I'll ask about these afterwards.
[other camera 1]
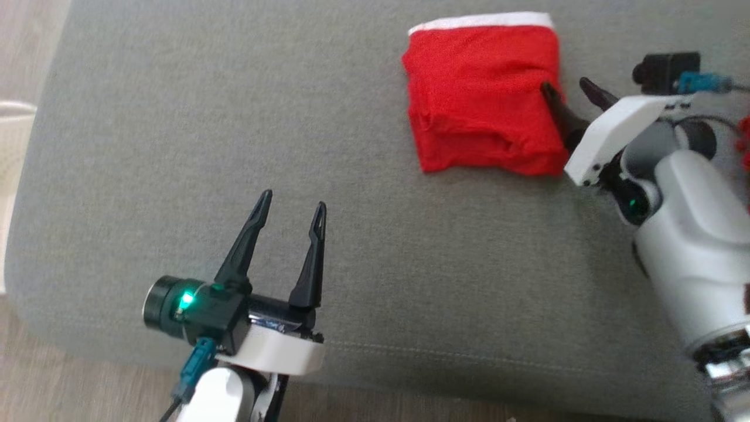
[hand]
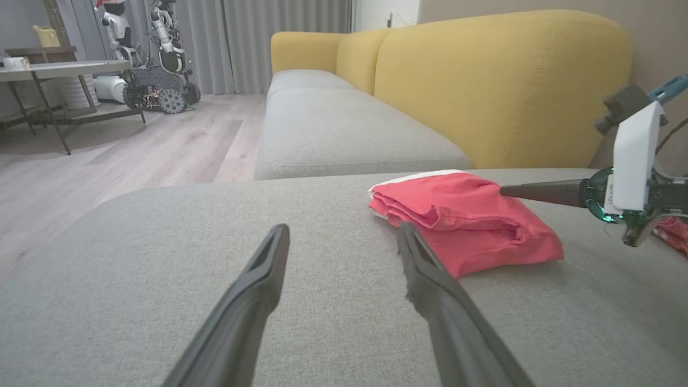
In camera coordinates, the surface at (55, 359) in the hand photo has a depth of 18 cm.
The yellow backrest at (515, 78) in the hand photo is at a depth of 65 cm.
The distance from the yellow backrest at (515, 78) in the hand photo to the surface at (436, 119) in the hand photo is 33 cm.
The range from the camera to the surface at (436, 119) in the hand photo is 97 cm.
